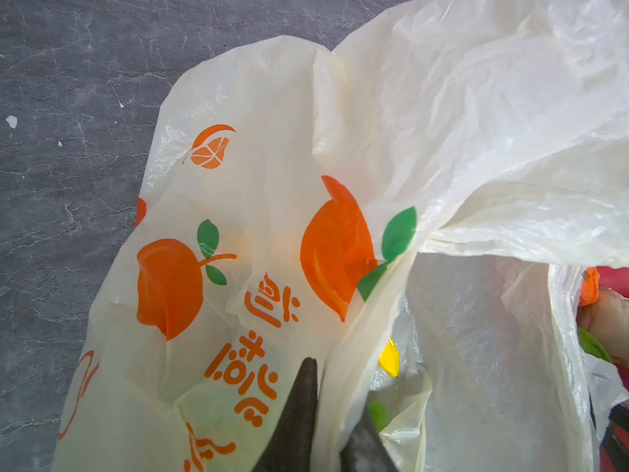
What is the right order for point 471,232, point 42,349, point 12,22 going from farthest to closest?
point 12,22, point 42,349, point 471,232

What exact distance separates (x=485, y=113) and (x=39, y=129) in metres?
0.300

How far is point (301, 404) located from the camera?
69 mm

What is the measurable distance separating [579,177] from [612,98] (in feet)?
0.073

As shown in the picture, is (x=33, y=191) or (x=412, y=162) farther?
(x=33, y=191)

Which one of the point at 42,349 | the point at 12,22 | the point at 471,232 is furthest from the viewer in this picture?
the point at 12,22

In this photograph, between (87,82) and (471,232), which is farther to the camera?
(87,82)

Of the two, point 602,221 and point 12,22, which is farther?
point 12,22

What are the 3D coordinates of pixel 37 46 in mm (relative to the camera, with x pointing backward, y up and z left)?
(-225, 149, 232)

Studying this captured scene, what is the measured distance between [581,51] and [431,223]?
67 mm

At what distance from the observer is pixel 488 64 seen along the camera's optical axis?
0.071 meters

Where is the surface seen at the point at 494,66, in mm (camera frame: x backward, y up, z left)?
(-71, 45, -51)

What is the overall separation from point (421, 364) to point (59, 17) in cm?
42.7

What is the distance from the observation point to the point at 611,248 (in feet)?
0.242

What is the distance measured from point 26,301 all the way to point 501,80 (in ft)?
0.922

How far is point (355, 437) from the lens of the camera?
5.9cm

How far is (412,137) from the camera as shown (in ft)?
0.236

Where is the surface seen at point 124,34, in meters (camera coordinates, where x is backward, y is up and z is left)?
(-0.248, 0.178, 0.178)

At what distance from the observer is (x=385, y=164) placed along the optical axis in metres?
0.074

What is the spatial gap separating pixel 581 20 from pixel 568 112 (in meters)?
0.036

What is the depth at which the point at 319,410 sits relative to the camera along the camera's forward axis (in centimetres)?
6.9

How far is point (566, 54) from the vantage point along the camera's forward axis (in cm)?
6.9

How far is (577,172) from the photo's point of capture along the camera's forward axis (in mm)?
66
